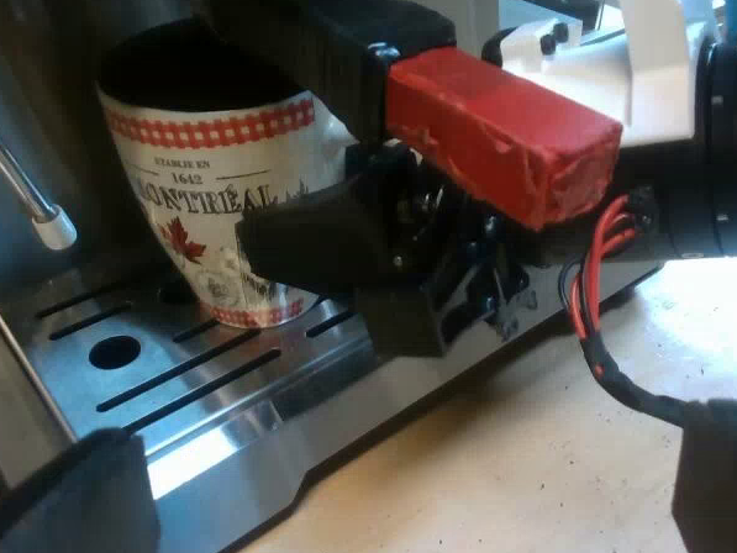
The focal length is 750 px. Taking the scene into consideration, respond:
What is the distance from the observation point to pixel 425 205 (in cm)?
19.2

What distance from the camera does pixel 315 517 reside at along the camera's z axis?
291 millimetres

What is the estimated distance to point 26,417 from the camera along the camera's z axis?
0.267m

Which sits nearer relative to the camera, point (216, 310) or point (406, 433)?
point (216, 310)

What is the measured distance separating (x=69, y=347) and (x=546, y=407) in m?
0.200

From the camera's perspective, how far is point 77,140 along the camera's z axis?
0.304 m

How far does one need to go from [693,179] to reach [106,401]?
0.667 ft

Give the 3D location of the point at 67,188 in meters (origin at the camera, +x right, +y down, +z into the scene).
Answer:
(-0.122, -0.036, 0.310)

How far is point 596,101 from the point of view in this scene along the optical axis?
0.653 ft

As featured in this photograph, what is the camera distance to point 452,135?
14.6 cm

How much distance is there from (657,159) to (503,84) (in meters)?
0.063

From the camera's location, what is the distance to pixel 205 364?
28.0 cm

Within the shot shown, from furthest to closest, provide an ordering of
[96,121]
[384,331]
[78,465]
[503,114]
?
1. [96,121]
2. [384,331]
3. [503,114]
4. [78,465]

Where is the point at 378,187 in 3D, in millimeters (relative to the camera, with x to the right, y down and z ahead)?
(3, -23, 194)

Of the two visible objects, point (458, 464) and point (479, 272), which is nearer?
point (479, 272)

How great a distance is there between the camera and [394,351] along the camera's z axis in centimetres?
18.0

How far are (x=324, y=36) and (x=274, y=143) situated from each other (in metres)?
0.070

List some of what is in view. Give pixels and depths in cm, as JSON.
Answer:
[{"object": "red-ended holder handle", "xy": [500, 130], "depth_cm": 13.7}]
